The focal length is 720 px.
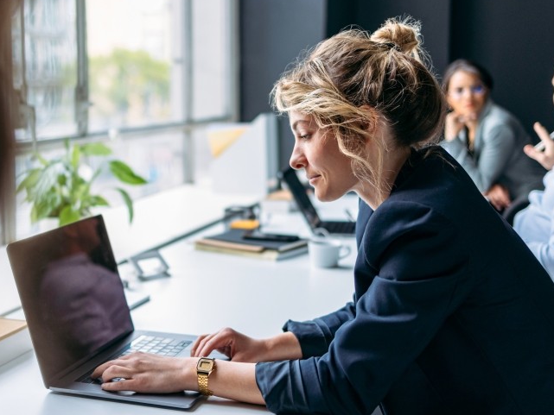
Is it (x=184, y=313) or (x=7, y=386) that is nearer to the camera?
(x=7, y=386)

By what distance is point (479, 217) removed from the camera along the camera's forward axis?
4.06 feet

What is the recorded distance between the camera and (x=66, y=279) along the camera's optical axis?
4.55 feet

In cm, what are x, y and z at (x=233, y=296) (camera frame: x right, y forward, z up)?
(-12, 195, -24)

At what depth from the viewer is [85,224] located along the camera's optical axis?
1.50 meters

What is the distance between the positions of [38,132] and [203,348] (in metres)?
1.56

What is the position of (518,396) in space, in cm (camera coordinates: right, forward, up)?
(40, 120, -31)

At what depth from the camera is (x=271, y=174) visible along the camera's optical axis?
11.8 feet

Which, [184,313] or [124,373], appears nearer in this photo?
[124,373]

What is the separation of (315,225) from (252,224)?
0.24 m

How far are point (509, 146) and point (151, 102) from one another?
227 centimetres

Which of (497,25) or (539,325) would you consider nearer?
(539,325)

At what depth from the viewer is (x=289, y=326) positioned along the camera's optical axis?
4.97ft

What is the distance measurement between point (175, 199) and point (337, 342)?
8.17ft

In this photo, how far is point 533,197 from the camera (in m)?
2.72

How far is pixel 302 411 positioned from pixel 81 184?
4.35 feet

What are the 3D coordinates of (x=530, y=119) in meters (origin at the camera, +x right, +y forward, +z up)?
(1.68, 4.83, 0.58)

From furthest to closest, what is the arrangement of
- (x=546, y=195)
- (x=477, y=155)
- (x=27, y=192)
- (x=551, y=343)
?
(x=477, y=155)
(x=546, y=195)
(x=27, y=192)
(x=551, y=343)

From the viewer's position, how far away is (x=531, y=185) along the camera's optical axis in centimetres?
398

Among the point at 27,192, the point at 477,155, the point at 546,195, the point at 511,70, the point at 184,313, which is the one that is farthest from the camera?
the point at 511,70

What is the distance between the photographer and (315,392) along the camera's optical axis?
3.89 feet

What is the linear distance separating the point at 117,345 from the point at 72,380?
203 millimetres

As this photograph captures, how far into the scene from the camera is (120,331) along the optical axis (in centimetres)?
154
